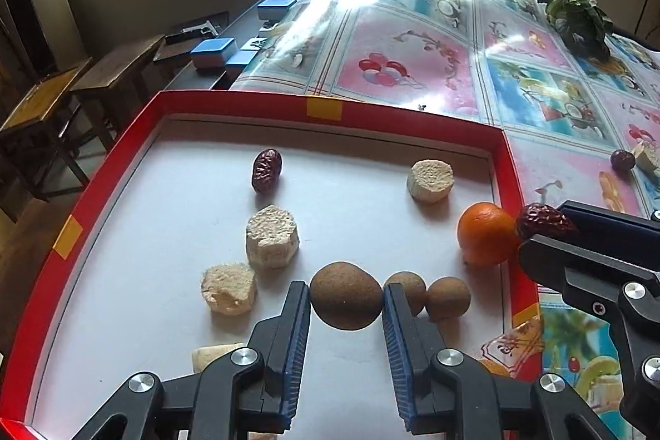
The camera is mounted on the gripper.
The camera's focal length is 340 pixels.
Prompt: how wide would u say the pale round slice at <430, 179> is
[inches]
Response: 1.1 inches

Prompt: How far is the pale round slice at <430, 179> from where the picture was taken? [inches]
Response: 7.9 inches

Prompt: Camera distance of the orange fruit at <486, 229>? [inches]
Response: 6.4 inches

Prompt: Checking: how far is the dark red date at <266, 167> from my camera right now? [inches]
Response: 7.8 inches

